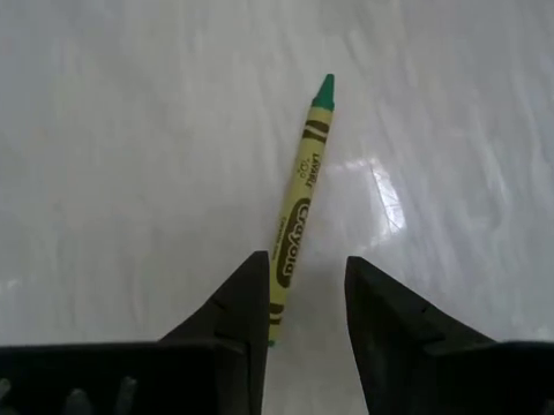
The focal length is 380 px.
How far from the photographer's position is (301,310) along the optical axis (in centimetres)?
12.0

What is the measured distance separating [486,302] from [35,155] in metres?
0.158

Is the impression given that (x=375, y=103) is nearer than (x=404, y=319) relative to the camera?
No

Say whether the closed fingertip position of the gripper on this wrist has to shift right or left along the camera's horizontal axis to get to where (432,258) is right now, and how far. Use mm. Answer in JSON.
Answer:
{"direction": "right", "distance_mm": 40}

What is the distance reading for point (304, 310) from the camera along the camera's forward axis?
0.120m

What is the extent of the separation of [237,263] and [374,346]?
0.184 ft

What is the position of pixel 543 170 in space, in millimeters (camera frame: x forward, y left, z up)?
(125, -89, 13)

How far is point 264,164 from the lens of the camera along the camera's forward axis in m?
0.127

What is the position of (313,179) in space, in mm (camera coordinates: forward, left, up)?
(123, -12, 9)

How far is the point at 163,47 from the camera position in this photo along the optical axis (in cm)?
13.4

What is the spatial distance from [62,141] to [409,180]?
120 millimetres

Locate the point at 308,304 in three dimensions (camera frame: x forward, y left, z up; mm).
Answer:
(120, -10, -31)

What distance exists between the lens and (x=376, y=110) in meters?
0.129

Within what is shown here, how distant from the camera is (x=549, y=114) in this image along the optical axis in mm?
129

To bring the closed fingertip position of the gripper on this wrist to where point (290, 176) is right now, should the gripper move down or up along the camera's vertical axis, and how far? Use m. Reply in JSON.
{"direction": "up", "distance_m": 0.029}

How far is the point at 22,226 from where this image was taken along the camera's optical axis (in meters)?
0.126

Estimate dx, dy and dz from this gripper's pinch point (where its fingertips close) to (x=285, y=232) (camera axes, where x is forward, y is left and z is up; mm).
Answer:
(11, 7, 11)

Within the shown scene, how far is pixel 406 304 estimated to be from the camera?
73 millimetres

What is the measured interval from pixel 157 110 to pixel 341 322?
95 millimetres

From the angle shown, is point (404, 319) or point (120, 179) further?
point (120, 179)

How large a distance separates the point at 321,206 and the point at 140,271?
0.208 feet

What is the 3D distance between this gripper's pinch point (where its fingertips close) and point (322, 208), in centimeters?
2.5

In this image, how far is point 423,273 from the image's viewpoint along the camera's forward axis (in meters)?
0.119
